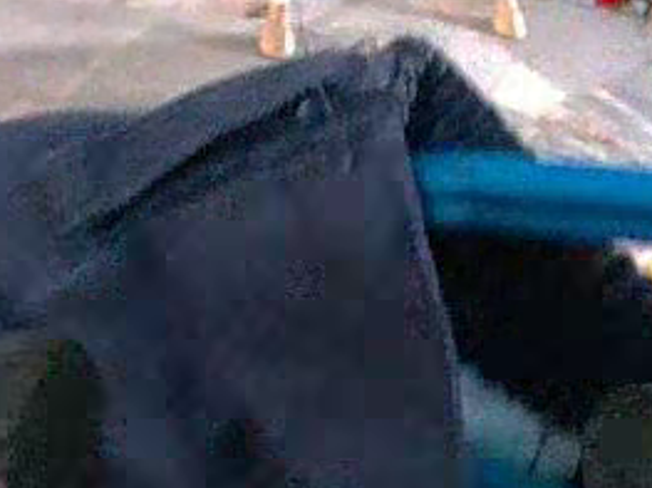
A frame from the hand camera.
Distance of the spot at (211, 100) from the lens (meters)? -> Somewhere near 0.151 m.
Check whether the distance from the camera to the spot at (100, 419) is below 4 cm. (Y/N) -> N
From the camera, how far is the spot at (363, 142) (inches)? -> Depth: 5.7 in.
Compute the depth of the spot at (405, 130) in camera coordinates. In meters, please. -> The depth is 0.151 m.
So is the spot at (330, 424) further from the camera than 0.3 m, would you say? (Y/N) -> N
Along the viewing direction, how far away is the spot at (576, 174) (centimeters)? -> Roughly 14.7 cm.
